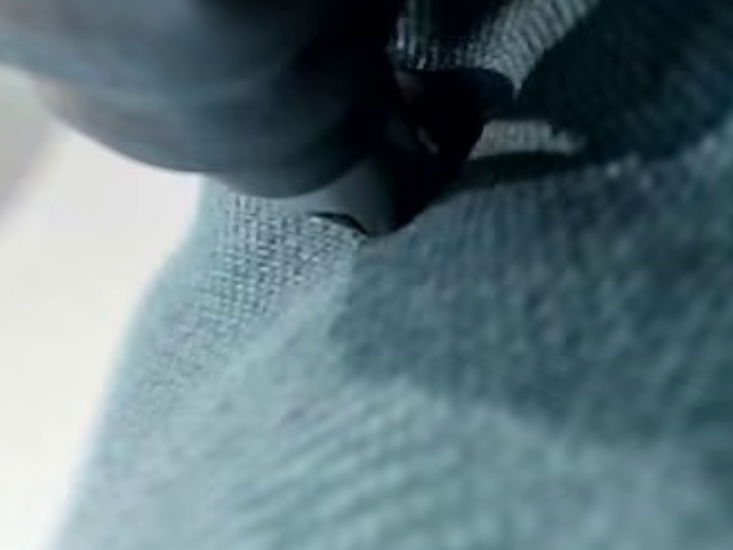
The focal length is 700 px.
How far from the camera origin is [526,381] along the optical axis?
0.206 feet

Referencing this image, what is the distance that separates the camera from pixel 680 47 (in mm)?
67

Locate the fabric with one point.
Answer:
(714, 377)

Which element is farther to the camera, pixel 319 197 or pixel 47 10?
pixel 319 197

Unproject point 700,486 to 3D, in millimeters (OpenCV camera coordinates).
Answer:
(23, 14, 48)

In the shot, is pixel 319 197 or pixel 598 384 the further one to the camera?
pixel 319 197

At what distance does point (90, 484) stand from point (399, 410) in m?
0.068

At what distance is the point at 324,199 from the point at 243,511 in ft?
0.116

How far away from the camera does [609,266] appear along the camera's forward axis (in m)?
0.065

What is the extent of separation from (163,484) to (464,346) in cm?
4.5

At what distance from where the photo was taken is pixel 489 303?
0.224 ft

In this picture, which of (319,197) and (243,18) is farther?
(319,197)

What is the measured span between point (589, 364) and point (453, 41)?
0.047 meters

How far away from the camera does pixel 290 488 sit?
2.60 inches

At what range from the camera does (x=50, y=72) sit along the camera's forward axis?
6.0 cm

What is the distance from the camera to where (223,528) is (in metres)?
0.066

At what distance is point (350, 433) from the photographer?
67 millimetres

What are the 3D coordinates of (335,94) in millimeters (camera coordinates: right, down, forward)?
(-3, -17, 63)
